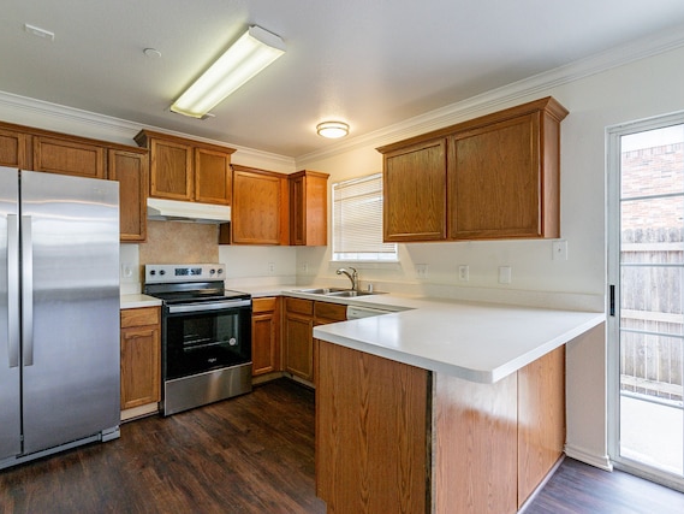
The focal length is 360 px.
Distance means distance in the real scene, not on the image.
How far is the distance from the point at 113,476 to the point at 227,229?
7.55 ft

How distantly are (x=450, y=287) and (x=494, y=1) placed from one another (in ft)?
6.33

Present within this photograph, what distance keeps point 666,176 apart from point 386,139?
2.10 m

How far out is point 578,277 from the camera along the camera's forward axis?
2335mm

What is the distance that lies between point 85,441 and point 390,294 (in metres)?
2.58

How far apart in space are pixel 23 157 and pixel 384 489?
311 cm

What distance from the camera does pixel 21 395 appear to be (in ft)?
7.18

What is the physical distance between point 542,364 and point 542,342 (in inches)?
27.2

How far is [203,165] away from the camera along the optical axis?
3422mm

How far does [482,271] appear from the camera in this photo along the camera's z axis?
112 inches

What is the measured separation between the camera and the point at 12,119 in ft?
9.01

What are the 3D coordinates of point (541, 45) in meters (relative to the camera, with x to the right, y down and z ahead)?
(1.15, -1.22, 2.13)

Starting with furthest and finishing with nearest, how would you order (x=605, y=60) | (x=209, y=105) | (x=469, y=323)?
1. (x=209, y=105)
2. (x=605, y=60)
3. (x=469, y=323)

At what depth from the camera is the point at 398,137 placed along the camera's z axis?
3389 millimetres

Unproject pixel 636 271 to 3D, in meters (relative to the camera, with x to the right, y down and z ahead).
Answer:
(1.74, 0.09, 2.19)

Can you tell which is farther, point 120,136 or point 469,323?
point 120,136

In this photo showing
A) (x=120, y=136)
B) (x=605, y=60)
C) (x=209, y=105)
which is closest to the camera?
(x=605, y=60)

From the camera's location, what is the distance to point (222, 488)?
6.54 ft

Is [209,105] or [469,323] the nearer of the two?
[469,323]

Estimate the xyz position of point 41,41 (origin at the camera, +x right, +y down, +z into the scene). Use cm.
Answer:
(-170, -122, 201)

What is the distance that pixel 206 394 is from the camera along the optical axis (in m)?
3.07

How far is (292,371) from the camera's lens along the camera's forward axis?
3.60m

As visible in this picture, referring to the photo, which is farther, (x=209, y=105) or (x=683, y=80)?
(x=209, y=105)
